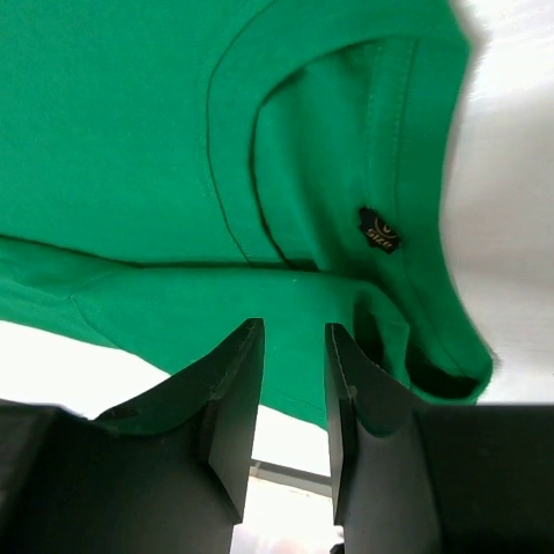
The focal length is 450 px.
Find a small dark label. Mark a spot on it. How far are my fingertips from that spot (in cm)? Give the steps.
Where the fingertips would meet: at (292, 333), depth ≈ 14.9 cm
Small dark label: at (379, 228), depth ≈ 16.4 cm
Ahead = object depth − fingertip depth = 16.4 − 14.9 = 1.5 cm
Right of the fingertips ≈ 3.1 cm
Down from the fingertips ≈ -3.6 cm
Total distance = √(ahead² + right² + down²) = √(1.5² + 3.1² + (-3.6)²) = 5.0 cm
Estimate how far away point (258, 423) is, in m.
0.342
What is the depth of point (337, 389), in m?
0.092
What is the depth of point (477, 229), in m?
0.160
